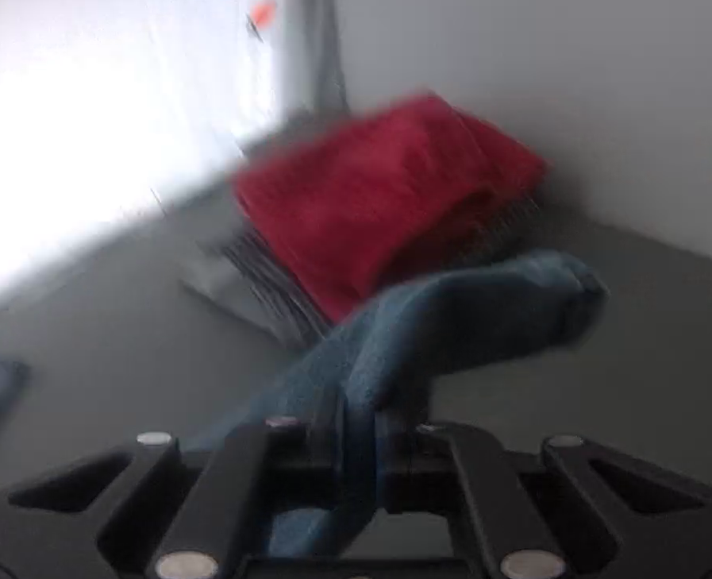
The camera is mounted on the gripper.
So how far is the folded red cloth at column 376, row 194 from point column 235, row 357? -> 18.2 centimetres
Is point column 480, row 95 at less than 50 centimetres from the camera? True or false? -> False
Depth reading at point column 702, row 331? -> 44.2 centimetres
Need depth of the folded red cloth at column 376, row 194 from the camera. -> 47.8 centimetres
Compared to point column 103, row 438, how much farther from the lens is point column 198, row 131? -> 30.7 centimetres
